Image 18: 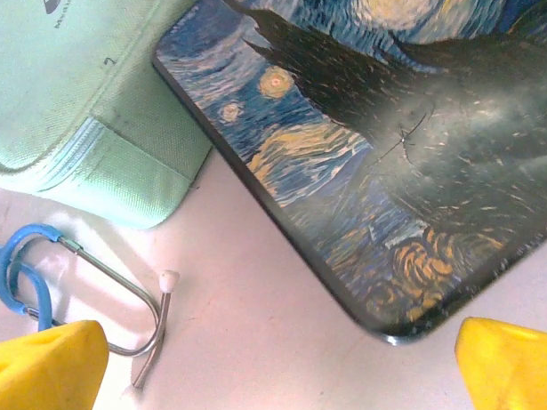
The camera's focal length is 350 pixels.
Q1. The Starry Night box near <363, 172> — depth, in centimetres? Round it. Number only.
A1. 11

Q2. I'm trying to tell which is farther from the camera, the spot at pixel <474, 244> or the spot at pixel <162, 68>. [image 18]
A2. spot at pixel <162, 68>

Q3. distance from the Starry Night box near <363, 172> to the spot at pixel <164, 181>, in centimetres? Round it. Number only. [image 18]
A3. 15

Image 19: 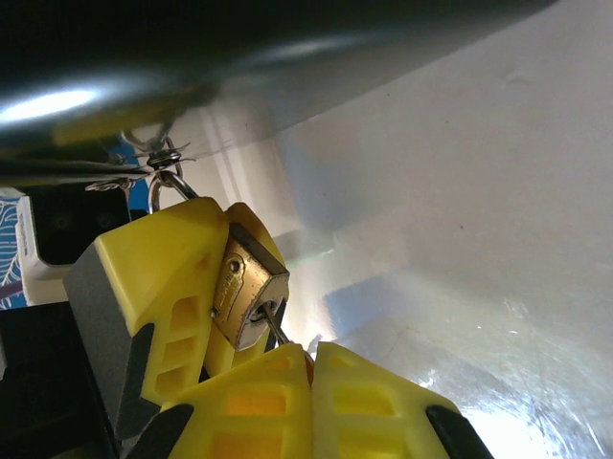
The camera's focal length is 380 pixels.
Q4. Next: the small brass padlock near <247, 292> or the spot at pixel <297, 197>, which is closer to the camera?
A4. small brass padlock near <247, 292>

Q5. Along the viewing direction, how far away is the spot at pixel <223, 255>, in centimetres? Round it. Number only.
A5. 11

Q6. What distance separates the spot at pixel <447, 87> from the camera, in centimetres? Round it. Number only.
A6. 7

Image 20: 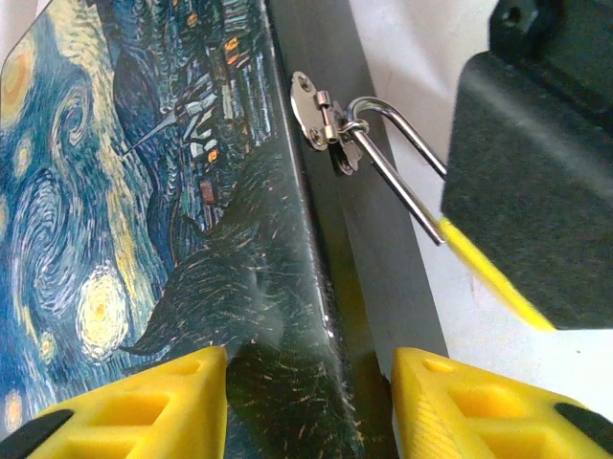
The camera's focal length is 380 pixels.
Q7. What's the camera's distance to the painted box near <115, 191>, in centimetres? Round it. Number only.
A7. 13

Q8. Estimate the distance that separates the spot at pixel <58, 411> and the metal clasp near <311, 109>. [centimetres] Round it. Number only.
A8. 8

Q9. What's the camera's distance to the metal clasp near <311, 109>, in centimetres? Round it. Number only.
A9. 10

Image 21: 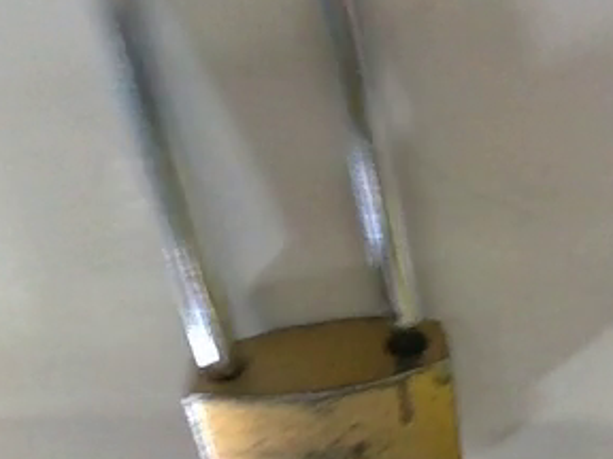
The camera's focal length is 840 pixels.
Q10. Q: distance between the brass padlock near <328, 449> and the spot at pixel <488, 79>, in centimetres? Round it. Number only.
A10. 4

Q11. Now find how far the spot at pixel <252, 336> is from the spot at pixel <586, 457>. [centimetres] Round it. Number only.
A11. 5

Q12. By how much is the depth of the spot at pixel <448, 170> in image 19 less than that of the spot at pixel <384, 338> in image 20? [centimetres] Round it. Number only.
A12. 2

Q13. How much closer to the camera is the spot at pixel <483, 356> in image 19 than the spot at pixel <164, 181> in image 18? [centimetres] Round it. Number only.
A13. 14

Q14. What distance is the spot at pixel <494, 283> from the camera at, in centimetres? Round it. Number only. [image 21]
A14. 10

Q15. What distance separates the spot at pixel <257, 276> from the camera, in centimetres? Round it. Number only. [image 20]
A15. 9

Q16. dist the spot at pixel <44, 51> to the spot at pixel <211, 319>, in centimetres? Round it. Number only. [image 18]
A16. 20

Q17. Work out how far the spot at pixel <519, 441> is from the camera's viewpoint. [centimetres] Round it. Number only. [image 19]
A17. 8

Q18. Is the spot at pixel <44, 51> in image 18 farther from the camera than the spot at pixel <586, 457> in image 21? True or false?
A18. true

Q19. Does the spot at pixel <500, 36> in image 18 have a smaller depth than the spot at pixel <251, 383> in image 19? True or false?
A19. false

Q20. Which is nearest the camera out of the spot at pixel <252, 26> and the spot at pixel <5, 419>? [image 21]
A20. spot at pixel <252, 26>

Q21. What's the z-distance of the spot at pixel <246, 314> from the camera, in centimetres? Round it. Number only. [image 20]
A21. 9

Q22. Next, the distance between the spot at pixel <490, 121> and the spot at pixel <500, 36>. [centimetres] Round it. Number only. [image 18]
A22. 3

